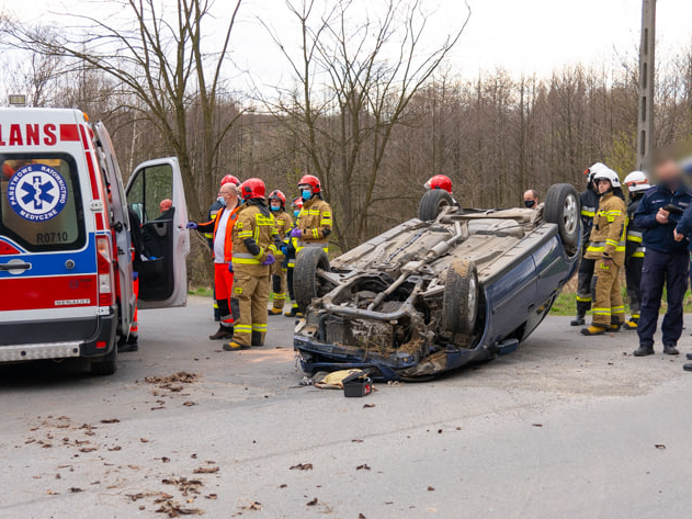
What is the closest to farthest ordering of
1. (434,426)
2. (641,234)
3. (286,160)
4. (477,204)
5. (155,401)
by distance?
(434,426)
(155,401)
(641,234)
(286,160)
(477,204)

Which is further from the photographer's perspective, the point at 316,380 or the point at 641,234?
the point at 641,234

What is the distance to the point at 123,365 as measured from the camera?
8033 millimetres

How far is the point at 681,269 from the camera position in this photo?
25.4ft

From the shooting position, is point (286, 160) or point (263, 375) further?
point (286, 160)

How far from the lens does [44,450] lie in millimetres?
4839

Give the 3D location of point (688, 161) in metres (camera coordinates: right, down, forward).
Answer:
(3.06, -0.87, 7.21)

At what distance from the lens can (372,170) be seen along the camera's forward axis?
20.2 metres

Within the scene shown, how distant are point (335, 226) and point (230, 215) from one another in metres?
10.2

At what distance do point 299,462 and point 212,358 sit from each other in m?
4.04

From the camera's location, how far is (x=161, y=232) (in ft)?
29.0

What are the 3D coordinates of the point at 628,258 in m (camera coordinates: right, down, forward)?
(3.53, -0.01, 10.06)

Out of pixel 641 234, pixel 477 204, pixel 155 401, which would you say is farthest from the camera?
pixel 477 204

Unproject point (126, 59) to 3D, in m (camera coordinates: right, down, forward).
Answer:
(-4.63, -4.21, 16.77)

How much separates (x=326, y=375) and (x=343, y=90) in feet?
42.4

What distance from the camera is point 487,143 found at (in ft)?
110

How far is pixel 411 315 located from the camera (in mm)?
6664

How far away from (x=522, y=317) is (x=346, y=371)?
1891mm

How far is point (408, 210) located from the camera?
2227cm

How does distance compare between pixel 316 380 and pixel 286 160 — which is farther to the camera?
pixel 286 160

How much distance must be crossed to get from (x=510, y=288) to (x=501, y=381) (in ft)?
3.10

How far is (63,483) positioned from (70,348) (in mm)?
2636

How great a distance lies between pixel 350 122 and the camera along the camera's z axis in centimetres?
1942
